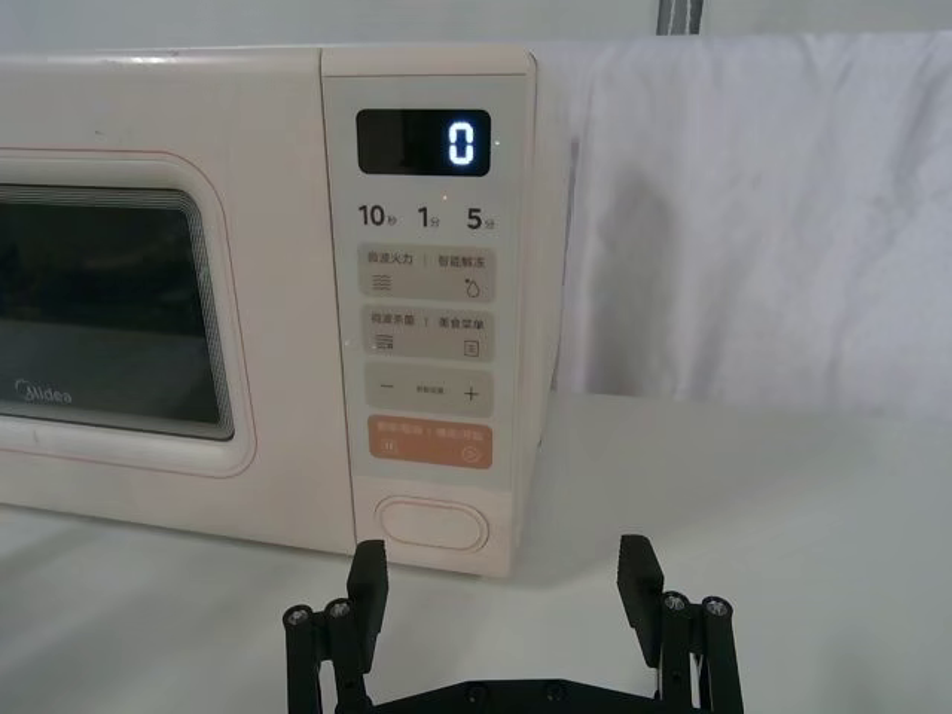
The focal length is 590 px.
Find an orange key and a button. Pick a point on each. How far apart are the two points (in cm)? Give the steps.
Orange key: pixel (429, 442), depth ≈ 27.2 cm
Button: pixel (433, 528), depth ≈ 29.1 cm
Offset in the image plane ≈ 4.6 cm
Depth offset = 29.1 - 27.2 = 1.9 cm
Total distance = sqrt(offset in the image plane^2 + depth offset^2) = sqrt(4.6^2 + 1.9^2) = 5.0 cm
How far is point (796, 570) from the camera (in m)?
0.323
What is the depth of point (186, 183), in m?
0.248
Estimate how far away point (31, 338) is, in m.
0.302
